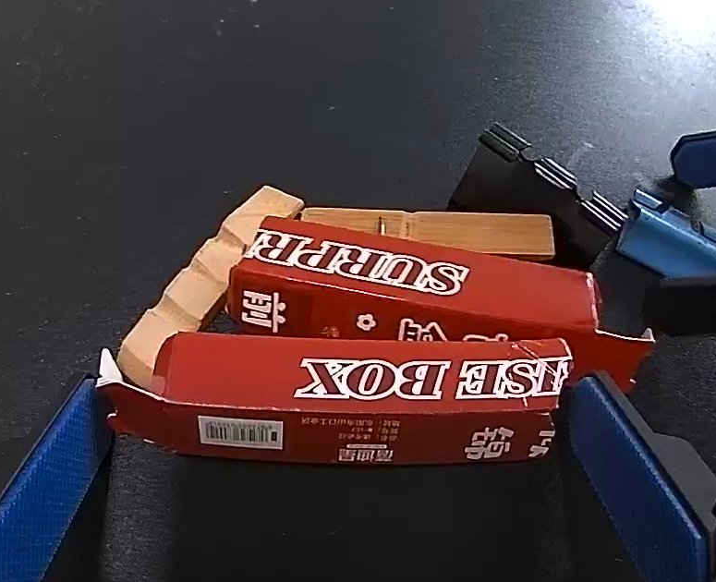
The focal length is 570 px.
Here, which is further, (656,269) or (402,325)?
(656,269)

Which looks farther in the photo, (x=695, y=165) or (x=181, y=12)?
(x=181, y=12)

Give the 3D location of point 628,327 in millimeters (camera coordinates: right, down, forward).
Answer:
(69, 11, 133)

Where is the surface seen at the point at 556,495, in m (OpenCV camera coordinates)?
(0.043, 0.045, 0.113)

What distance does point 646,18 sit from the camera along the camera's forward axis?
20.2 centimetres

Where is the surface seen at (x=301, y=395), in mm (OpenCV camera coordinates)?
(-10, 19, 103)

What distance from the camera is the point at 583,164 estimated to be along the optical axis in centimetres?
15.8

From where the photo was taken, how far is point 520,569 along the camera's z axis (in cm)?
10.5

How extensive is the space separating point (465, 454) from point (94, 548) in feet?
0.259

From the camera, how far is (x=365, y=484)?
4.43 inches

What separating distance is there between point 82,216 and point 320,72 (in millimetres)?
84

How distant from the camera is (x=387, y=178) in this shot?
149 millimetres

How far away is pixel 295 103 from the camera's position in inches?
6.28

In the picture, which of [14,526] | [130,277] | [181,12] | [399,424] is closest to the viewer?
[14,526]

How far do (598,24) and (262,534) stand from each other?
8.35 inches

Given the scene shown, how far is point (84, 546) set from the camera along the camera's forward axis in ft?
0.328

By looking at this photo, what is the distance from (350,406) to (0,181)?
0.120 m

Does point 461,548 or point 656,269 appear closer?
point 461,548

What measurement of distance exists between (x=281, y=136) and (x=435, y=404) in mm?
88

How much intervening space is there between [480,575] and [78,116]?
0.536 feet

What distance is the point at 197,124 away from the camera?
0.153 meters

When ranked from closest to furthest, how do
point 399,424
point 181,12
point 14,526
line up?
point 14,526 → point 399,424 → point 181,12

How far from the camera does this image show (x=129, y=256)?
132 millimetres
